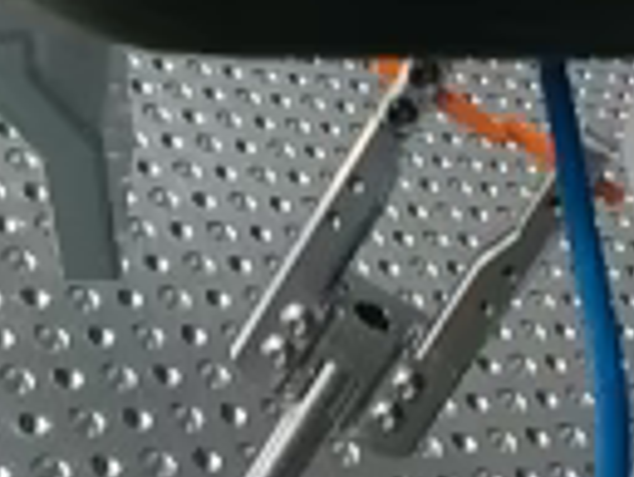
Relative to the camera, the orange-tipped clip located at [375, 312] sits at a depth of 0.231 m.
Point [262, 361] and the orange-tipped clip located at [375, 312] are 0.019 m apart.
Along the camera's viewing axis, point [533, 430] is 0.441 m out.
